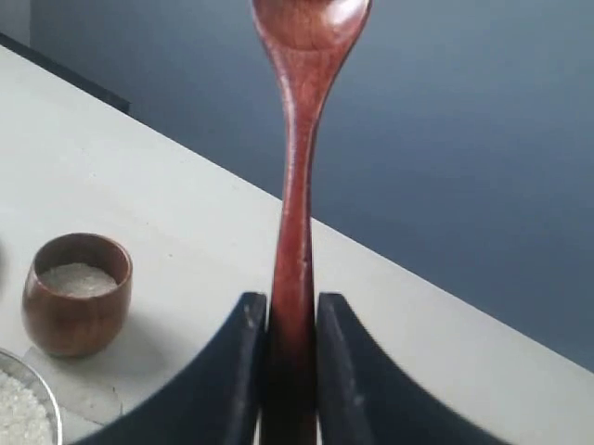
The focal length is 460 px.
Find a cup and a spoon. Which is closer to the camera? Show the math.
Cup: pixel (76, 306), depth ≈ 31.6 cm
Spoon: pixel (294, 205), depth ≈ 11.6 cm
Compare the depths: 11.6 < 31.6
Answer: spoon
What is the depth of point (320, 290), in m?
0.523
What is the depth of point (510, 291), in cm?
87.2
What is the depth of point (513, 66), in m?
0.681
